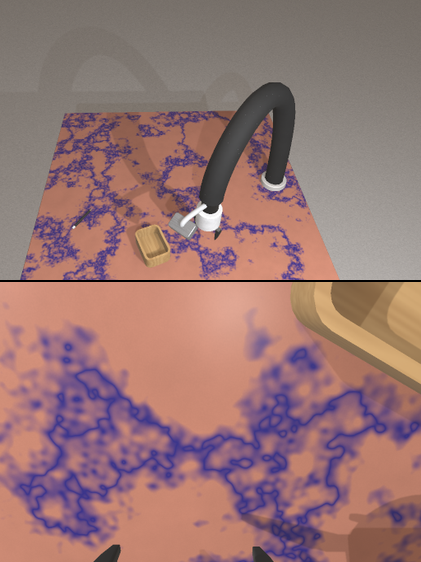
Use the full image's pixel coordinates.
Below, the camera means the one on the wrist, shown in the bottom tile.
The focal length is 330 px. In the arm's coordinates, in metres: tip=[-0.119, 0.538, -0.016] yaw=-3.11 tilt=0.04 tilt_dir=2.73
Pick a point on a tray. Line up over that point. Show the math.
Tray: pixel (396, 320)
Spot straight below the gripper: (188, 486)
Gap right in the image ≈ 0.102 m
Gap up in the image ≈ 0.092 m
Image right, in the arm's axes = (cos(yaw), sin(yaw)) = (cos(-3.11), sin(-3.11)) = (-1.000, -0.032)
Image up, in the arm's axes = (-sin(yaw), cos(yaw)) = (0.032, -1.000)
Move = gap right * image right + gap up * image up = 0.102 * (-1.000, -0.032) + 0.092 * (0.032, -1.000) = (-0.099, -0.095) m
Goal = tip + move = (-0.119, 0.538) + (-0.099, -0.095) = (-0.218, 0.443) m
Distance to move = sqrt((-0.099)^2 + (-0.095)^2) = 0.137 m
Lined up before the move (within 0.02 m)? 0.137 >= 0.02, so no
